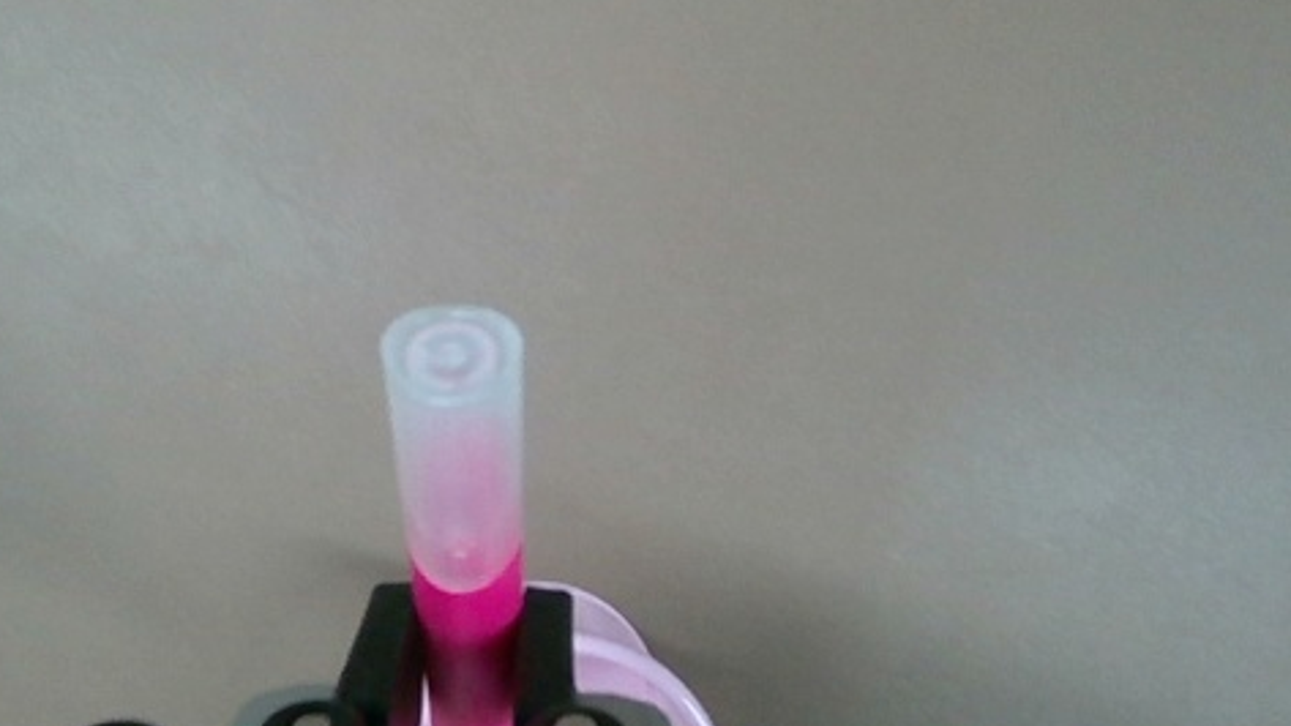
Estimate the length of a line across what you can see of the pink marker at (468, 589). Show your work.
Real span ≈ 1.5 cm
Edges: (414, 591), (523, 589)
Span in pixels = √((523 − 414)² + (591 − 589)²) = 109 px
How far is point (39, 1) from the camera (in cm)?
37.5
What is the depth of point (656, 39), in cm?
38.5
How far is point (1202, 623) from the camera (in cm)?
37.4
